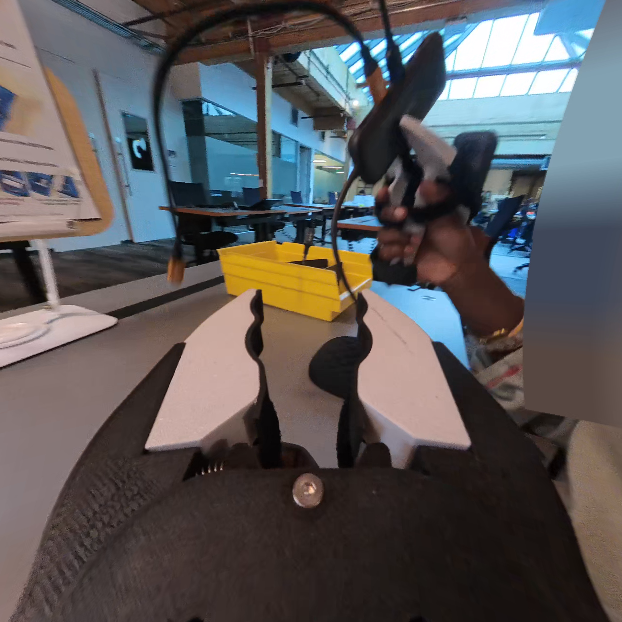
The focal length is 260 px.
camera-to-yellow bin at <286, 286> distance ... 51 centimetres
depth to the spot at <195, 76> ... 449 centimetres
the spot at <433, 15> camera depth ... 307 centimetres
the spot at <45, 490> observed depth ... 20 centimetres
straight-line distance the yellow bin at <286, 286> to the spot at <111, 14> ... 572 centimetres
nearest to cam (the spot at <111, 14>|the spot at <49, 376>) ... the spot at <49, 376>
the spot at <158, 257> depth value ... 374 centimetres
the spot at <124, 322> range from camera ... 45 centimetres
